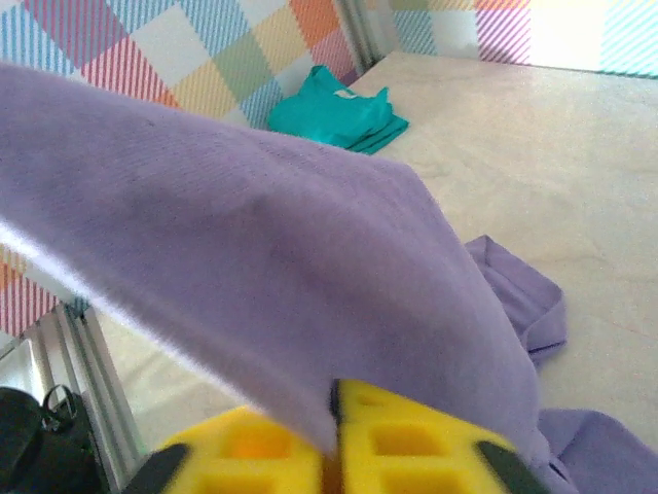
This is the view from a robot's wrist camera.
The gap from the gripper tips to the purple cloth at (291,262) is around 3 cm.
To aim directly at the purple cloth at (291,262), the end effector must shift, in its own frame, up.
